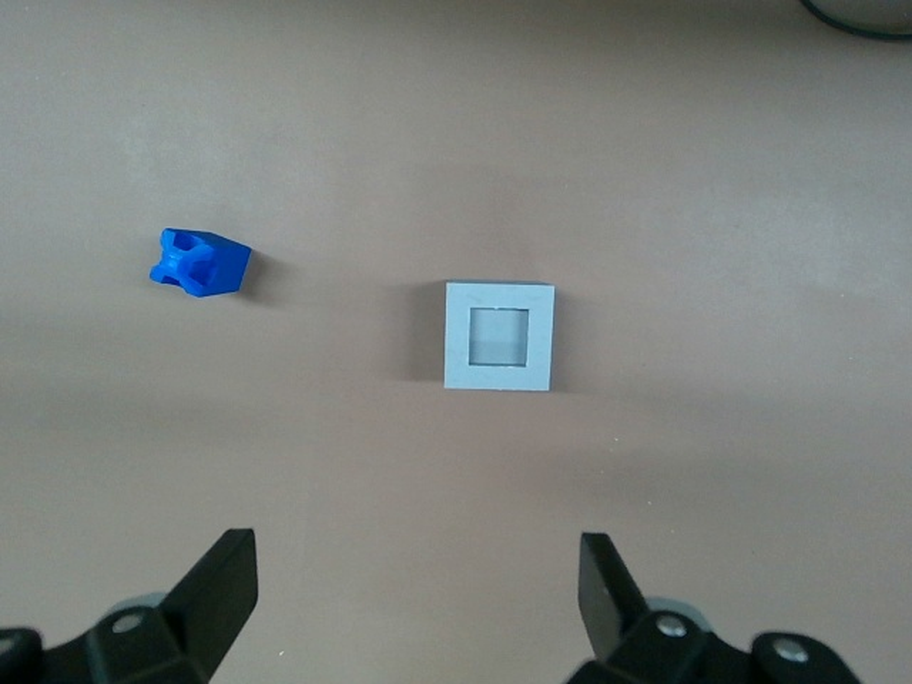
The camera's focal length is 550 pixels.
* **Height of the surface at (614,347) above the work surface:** 0.0 cm
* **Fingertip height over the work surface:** 39.4 cm
